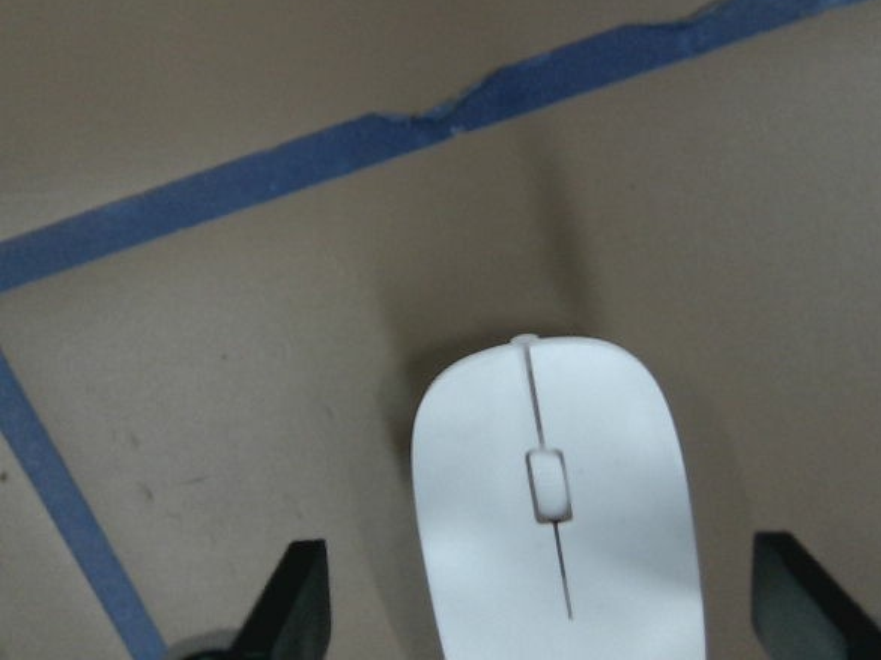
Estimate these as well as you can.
Before grasping, in my camera's picture, do I need to go up or down to point straight at the mouse?
a. up b. down
a

how far left-right is the mouse relative to the hand
0.002 m to the right

How far from the camera would you say the mouse is?
a. 0.286 m b. 0.143 m
b

